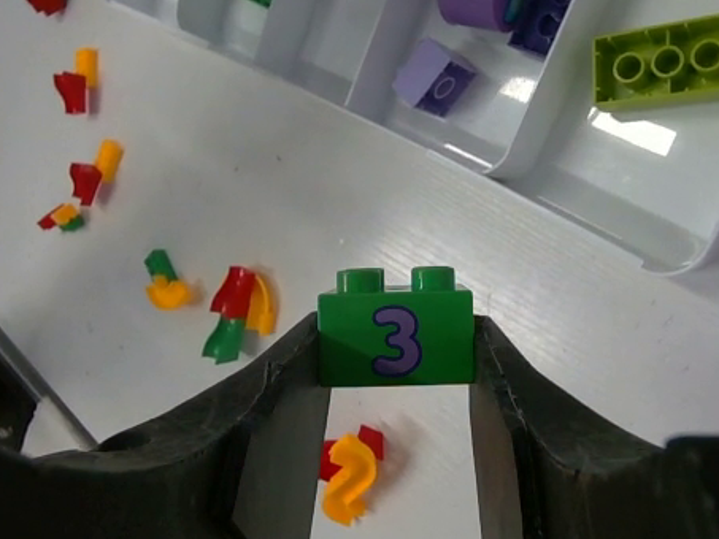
Tell me which of the point at (x=265, y=75) and the point at (x=313, y=384) sits nearer to the lens. Reply in plain English.
The point at (x=313, y=384) is in front.
Give the depth of the point at (x=237, y=484) relative to the camera. Reply in plain English.
0.075 meters or so.
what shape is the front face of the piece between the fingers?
It's a rectangle.
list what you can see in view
green brick with a purple 3, black gripper fingers, small red/orange/green pieces, white divided tray, purple and lime green bricks
From the camera, how far is the dark green brick at (x=396, y=336)? Reply in plain English.
0.136 meters.
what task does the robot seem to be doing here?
It looks like it's picking up toy bricks, probably to sort them into the tray.
